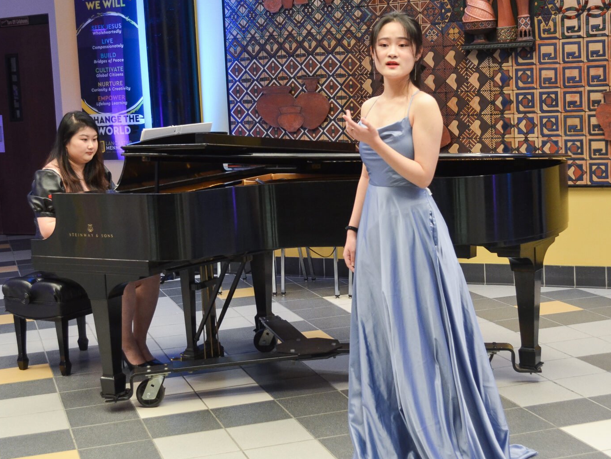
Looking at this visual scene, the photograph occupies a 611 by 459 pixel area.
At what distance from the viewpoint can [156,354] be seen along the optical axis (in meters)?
4.33

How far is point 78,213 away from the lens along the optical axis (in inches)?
130

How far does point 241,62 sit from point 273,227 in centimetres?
303

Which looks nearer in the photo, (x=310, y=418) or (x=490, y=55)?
(x=310, y=418)

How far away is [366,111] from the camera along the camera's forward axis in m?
2.68

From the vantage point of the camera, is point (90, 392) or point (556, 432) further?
point (90, 392)

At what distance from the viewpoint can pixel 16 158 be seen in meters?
8.82

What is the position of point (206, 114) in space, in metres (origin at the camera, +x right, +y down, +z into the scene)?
(-0.77, -0.90, 6.41)

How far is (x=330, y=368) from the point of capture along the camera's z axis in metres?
3.96

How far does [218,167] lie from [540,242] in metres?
1.57

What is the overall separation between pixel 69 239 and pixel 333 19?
3107 millimetres

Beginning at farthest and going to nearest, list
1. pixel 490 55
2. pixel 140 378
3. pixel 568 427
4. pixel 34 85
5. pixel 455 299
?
pixel 34 85, pixel 490 55, pixel 140 378, pixel 568 427, pixel 455 299

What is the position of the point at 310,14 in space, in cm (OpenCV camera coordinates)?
(3, -154, 587)

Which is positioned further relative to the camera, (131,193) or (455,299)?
(131,193)

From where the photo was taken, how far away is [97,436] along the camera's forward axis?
3.22 m

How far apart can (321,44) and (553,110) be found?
1675 mm

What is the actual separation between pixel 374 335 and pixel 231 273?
151 inches

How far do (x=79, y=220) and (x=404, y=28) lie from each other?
5.15 ft

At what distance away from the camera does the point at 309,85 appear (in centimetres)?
594

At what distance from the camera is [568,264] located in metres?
5.50

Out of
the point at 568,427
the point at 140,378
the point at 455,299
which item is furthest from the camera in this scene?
the point at 140,378

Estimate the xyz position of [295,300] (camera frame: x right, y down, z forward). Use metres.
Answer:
(-0.07, 0.47, 5.44)

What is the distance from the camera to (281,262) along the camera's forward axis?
5.55 m
